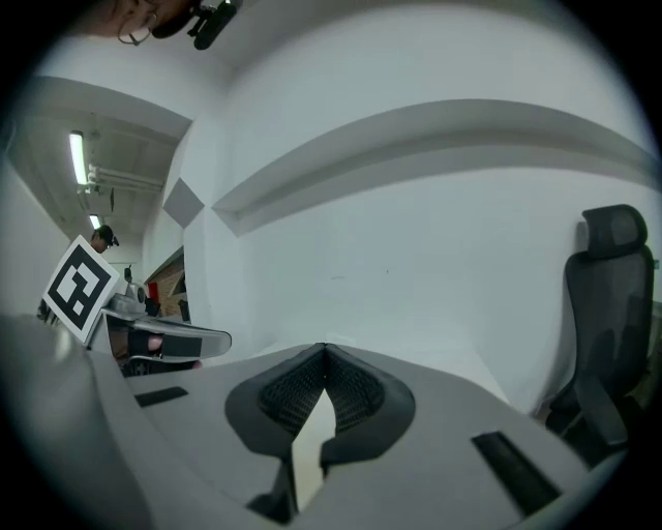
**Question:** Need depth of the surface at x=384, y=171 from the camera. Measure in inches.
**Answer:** 18.7

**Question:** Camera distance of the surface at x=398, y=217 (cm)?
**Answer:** 46.4

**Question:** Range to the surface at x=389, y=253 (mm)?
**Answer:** 481

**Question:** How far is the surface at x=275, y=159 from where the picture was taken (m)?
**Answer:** 0.471

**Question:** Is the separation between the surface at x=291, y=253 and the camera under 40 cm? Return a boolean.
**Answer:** False

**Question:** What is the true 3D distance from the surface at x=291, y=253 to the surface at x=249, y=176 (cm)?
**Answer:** 35.6

